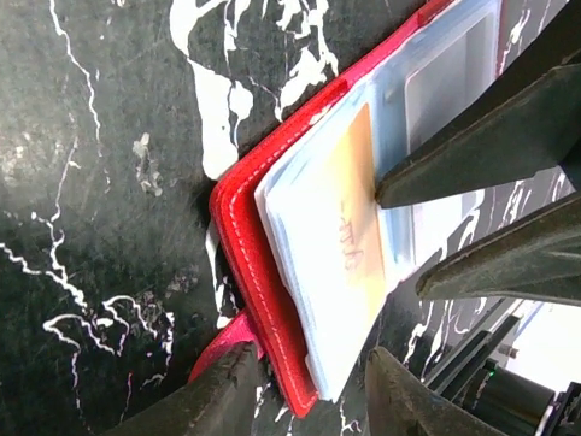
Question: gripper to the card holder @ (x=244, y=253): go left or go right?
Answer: It's left for the card holder @ (x=244, y=253).

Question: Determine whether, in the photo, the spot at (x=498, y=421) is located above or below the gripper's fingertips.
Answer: The spot at (x=498, y=421) appears below the gripper's fingertips in the photo.

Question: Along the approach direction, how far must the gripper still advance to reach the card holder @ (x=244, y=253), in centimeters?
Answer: The card holder @ (x=244, y=253) is 1.2 centimeters ahead.

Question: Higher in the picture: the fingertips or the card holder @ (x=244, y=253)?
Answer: In the picture, the card holder @ (x=244, y=253) appears higher than the fingertips.

